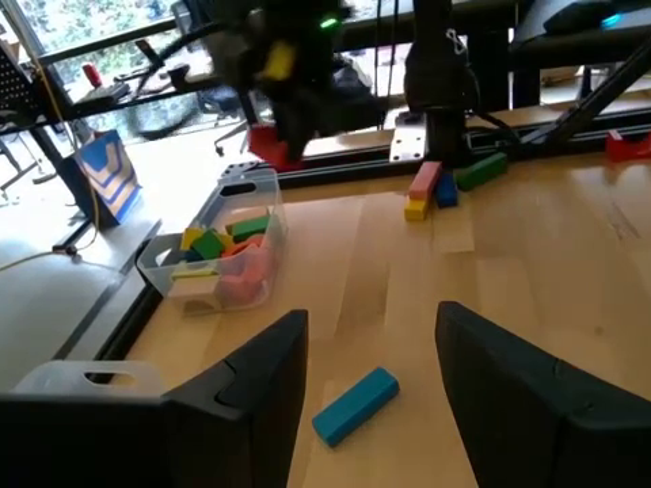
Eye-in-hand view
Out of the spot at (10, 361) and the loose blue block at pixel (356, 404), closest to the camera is the loose blue block at pixel (356, 404).
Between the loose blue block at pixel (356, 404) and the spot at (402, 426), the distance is 4.0 cm.
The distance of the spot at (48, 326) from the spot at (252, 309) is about 201.2 cm.
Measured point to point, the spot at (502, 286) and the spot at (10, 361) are 220.8 cm apart.
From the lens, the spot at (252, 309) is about 50.1 cm away.
